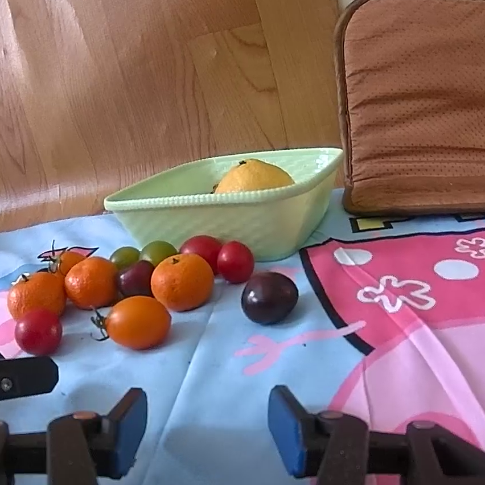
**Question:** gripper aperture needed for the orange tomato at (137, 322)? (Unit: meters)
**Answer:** 0.04m

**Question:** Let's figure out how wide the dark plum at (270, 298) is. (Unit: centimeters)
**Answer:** 3cm

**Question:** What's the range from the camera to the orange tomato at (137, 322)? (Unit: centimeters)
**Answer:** 22cm

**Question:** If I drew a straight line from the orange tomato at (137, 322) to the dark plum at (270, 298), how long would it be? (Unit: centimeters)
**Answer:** 7cm

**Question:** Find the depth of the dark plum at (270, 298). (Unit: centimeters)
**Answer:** 22cm

